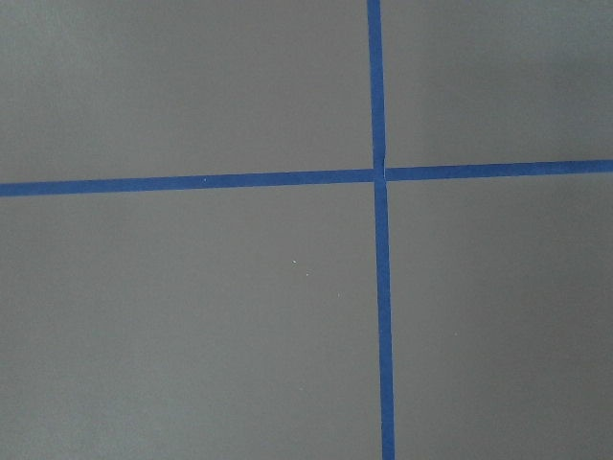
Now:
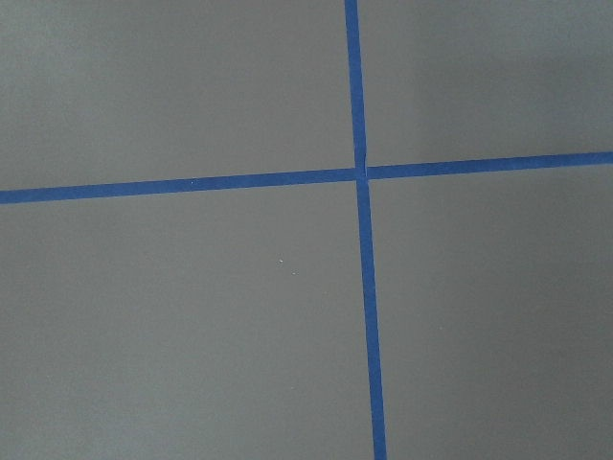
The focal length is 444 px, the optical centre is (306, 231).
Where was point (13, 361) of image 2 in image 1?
[21, 356]
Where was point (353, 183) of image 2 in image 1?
[371, 184]
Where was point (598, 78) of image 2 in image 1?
out of view
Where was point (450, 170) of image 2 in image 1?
[471, 173]
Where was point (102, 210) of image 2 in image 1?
[112, 205]
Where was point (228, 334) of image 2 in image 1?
[238, 335]
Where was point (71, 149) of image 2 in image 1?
[81, 142]
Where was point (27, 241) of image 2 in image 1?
[35, 236]
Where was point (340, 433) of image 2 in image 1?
[349, 437]
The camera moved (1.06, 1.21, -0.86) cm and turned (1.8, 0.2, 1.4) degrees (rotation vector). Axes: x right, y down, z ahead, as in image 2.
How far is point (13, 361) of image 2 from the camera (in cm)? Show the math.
Same point in image 1: (21, 356)
Lens distortion: small
Corrected for the turn = (21, 356) rotated by (-1.8, -0.2, -1.4) degrees = (19, 379)
Disparity in y = 379 - 361 = 18 px
Pixels from centre = 379 - 231 = 148 px
Depth = (focal length · move down - pixels from centre · move ahead) / disparity = (444 · 1.21 - 148 · (-0.86)) / 18 = (537.24 - (-127.28)) / 18 = 664.52 / 18 = 36.9 cm
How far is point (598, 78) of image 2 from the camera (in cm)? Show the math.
Same point in image 1: out of view, so can't triangulate
Estimated depth ≈ 36.0 cm
